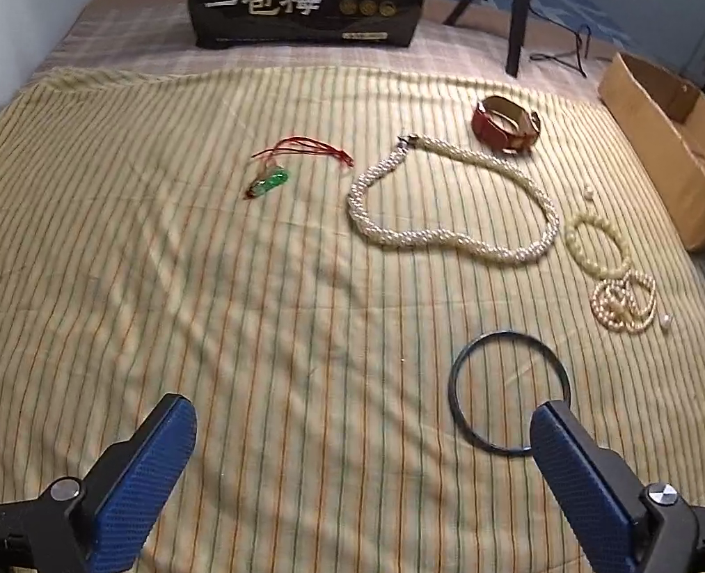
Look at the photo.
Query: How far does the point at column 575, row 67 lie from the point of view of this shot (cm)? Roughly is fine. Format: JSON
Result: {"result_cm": 46}
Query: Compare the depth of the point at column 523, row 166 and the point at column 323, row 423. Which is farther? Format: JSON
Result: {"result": "point at column 523, row 166"}
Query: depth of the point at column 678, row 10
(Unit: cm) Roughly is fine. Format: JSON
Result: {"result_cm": 127}
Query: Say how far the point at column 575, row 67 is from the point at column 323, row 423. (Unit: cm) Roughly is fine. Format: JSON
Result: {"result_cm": 54}
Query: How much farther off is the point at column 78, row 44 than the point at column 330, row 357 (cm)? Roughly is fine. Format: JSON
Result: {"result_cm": 15}
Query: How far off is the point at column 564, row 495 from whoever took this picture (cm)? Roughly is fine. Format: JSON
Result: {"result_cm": 8}
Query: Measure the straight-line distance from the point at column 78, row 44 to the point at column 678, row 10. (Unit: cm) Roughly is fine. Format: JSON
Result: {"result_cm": 234}
